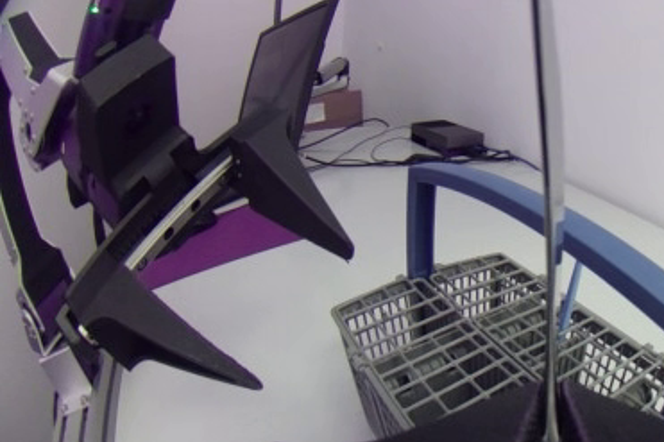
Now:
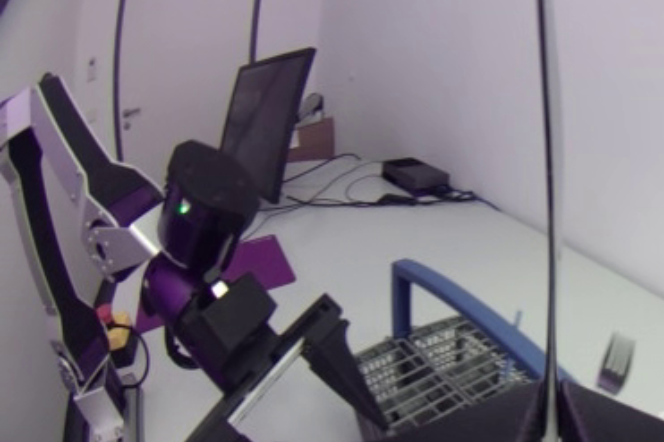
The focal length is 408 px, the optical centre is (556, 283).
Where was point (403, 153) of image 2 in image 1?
[434, 115]
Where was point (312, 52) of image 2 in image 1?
[333, 3]
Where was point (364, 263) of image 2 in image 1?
[387, 216]
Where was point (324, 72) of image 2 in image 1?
[352, 41]
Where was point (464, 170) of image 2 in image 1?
[499, 130]
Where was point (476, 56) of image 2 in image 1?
[512, 8]
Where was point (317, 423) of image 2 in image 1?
[314, 393]
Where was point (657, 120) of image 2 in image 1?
out of view
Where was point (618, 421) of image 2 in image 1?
on the gripper
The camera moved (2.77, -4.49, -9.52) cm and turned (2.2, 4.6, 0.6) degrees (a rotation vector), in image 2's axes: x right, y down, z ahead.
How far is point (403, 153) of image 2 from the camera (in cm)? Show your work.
Match in image 1: (434, 115)
Lens distortion: too large to triangulate
Depth by eye ≈ 138.9 cm
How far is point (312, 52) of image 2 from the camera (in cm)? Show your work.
Match in image 1: (333, 3)
Lens distortion: too large to triangulate
Depth by eye ≈ 69.5 cm
